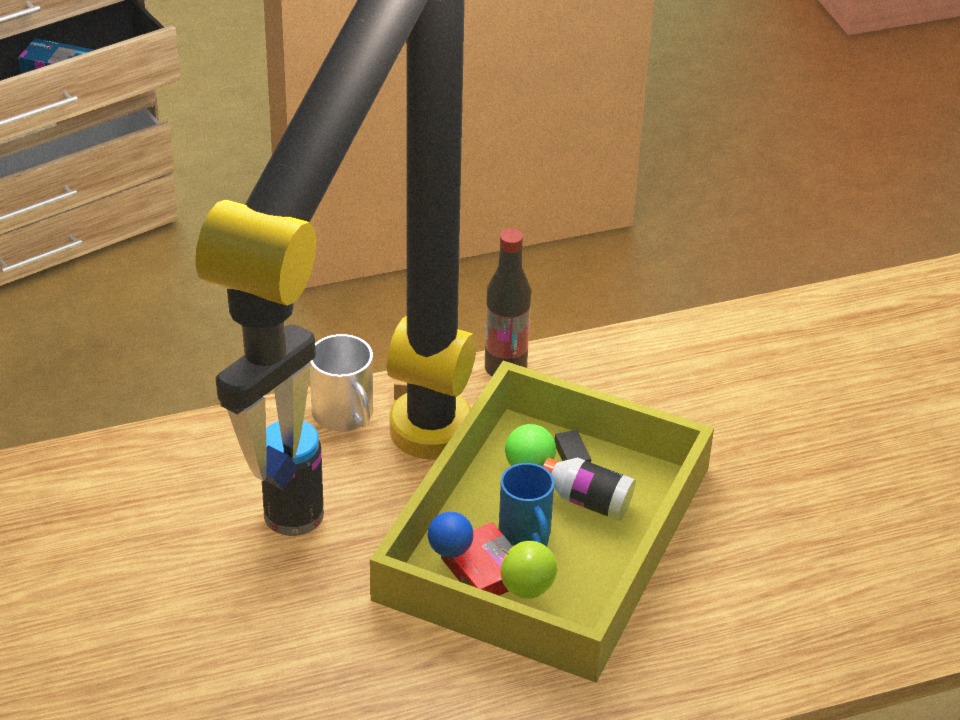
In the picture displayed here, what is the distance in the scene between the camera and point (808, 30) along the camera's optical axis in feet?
15.561

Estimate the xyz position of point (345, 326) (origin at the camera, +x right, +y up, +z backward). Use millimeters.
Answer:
(-261, 65, -3908)

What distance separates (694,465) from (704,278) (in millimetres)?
1516

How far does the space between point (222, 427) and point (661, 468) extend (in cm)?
58.9

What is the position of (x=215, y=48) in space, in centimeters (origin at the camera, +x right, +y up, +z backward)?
(-60.6, 71.4, -462.3)

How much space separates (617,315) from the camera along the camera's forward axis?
3.953 metres

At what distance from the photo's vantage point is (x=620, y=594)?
7.879 ft

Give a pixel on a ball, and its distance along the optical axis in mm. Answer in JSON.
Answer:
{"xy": [530, 445], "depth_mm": 2605}

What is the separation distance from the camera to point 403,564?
2.429 metres

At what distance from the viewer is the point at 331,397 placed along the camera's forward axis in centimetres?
266.8

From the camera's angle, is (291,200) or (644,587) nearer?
(291,200)

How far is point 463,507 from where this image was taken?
2602 mm

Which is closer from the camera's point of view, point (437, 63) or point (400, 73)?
point (437, 63)

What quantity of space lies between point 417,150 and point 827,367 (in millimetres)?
770

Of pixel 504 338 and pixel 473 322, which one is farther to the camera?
pixel 473 322

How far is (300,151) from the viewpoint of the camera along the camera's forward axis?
2021mm

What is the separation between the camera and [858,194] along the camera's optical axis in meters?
4.268

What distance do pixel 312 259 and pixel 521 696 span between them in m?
0.646
